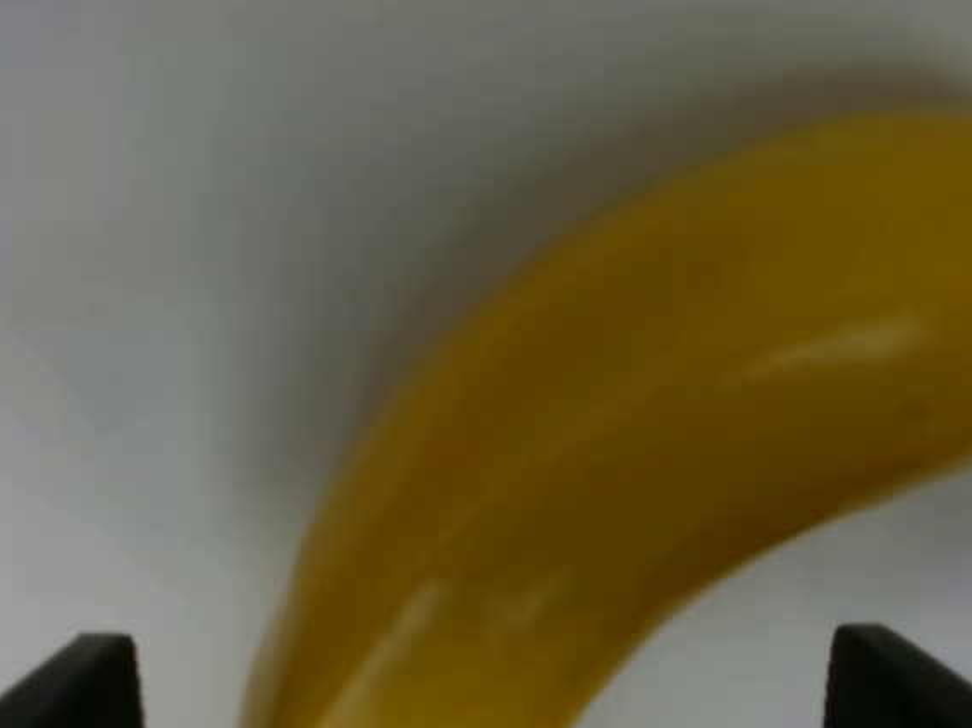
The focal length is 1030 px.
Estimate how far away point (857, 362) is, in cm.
9.3
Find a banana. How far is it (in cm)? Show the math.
Location: (592, 499)
Edge pixels: (489, 299), (709, 584)
Size in pixels = √((709 - 489)² + (584 - 299)²) = 360 px
Physical size ≈ 3.7 cm
Distance from the camera = focal length · physical size / size in pixels = 1030 · 3.7 / 360 = 10.6 cm
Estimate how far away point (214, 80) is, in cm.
11.0
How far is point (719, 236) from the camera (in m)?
0.093
